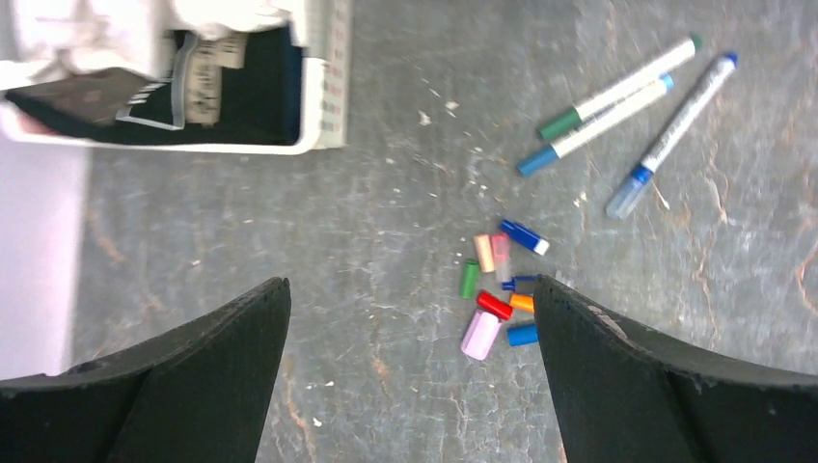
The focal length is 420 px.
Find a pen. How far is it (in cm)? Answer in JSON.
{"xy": [623, 202], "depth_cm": 31.5}
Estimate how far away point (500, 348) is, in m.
0.363
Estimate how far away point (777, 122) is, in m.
0.290
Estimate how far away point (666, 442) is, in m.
0.070
